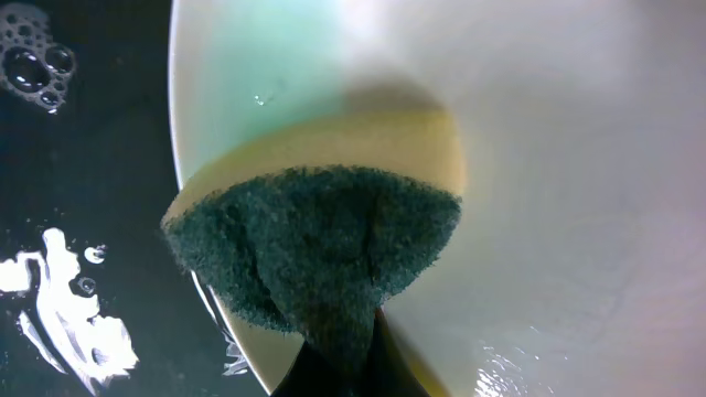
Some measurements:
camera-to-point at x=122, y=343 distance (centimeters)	10.7
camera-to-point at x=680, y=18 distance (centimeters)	7.3
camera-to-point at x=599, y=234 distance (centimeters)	8.8
